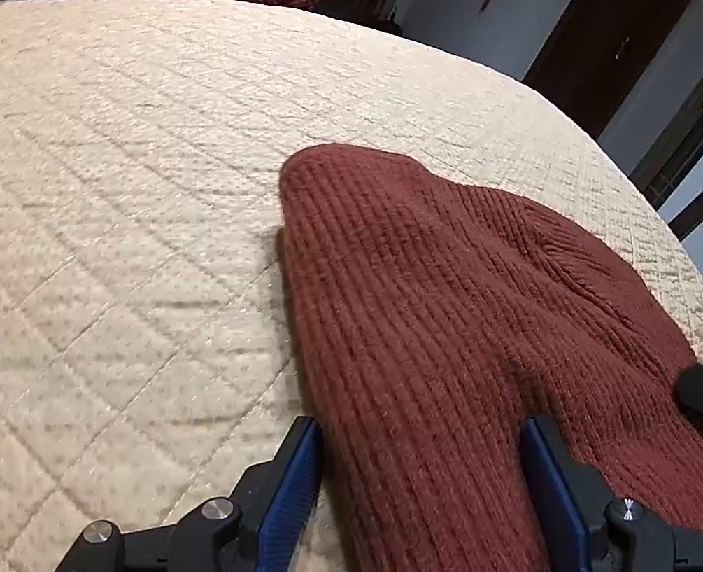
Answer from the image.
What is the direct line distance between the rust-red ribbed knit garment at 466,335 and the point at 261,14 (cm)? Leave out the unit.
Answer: 45
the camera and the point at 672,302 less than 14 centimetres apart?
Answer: Nope.
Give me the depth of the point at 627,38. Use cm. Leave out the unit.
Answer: 206
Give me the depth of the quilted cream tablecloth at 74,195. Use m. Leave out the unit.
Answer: 0.16
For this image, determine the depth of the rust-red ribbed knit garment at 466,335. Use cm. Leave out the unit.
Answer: 12
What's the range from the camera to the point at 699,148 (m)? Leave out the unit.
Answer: 1.96
